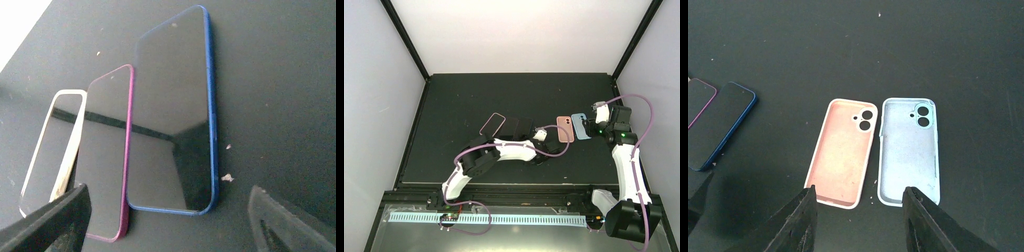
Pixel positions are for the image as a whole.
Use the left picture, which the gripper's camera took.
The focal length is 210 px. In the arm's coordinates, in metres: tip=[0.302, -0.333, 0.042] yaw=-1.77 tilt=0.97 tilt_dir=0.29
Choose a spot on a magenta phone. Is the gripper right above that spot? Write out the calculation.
Magenta phone: at (107, 152)
Going straight down, the gripper lands at: (196, 200)
Offset right in the image ≈ -0.083 m
Offset up in the image ≈ 0.038 m
Image right, in the arm's axes = (cos(yaw), sin(yaw)) = (cos(-1.77), sin(-1.77)) = (-0.198, -0.980)
Image up, in the arm's axes = (-sin(yaw), cos(yaw)) = (0.980, -0.198)
Move = offset right × image right + offset up × image up = -0.083 × (-0.198, -0.980) + 0.038 × (0.980, -0.198) = (0.054, 0.074) m
Goal = tip + move = (0.302, -0.333) + (0.054, 0.074) = (0.356, -0.259) m
Length of the move = √(0.054² + 0.074²) = 0.092 m
Lined up (within 0.02 m)? 0.092 ≥ 0.02, so no
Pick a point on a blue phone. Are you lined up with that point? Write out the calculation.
Blue phone: at (173, 110)
Going straight down, the gripper lands at: (196, 200)
Offset right in the image ≈ -0.015 m
Offset up in the image ≈ 0.058 m
Image right, in the arm's axes = (cos(yaw), sin(yaw)) = (cos(-1.77), sin(-1.77)) = (-0.198, -0.980)
Image up, in the arm's axes = (-sin(yaw), cos(yaw)) = (0.980, -0.198)
Move = offset right × image right + offset up × image up = -0.015 × (-0.198, -0.980) + 0.058 × (0.980, -0.198) = (0.060, 0.003) m
Goal = tip + move = (0.302, -0.333) + (0.060, 0.003) = (0.362, -0.330) m
Length of the move = √(0.060² + 0.003²) = 0.060 m
Lined up (within 0.02 m)? 0.060 ≥ 0.02, so no
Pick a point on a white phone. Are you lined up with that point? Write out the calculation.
White phone: at (52, 152)
Going straight down, the gripper lands at: (196, 200)
Offset right in the image ≈ -0.179 m
Offset up in the image ≈ 0.051 m
Image right, in the arm's axes = (cos(yaw), sin(yaw)) = (cos(-1.77), sin(-1.77)) = (-0.198, -0.980)
Image up, in the arm's axes = (-sin(yaw), cos(yaw)) = (0.980, -0.198)
Move = offset right × image right + offset up × image up = -0.179 × (-0.198, -0.980) + 0.051 × (0.980, -0.198) = (0.085, 0.165) m
Goal = tip + move = (0.302, -0.333) + (0.085, 0.165) = (0.387, -0.168) m
Length of the move = √(0.085² + 0.165²) = 0.186 m
Lined up (within 0.02 m)? 0.186 ≥ 0.02, so no
